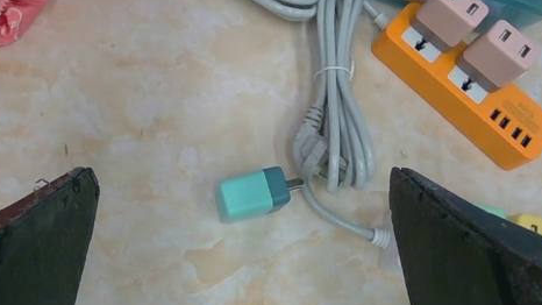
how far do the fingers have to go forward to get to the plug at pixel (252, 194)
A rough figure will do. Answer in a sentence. In the pointing direction, the distance still to close between the jaws and the plug at pixel (252, 194) is 4 inches.
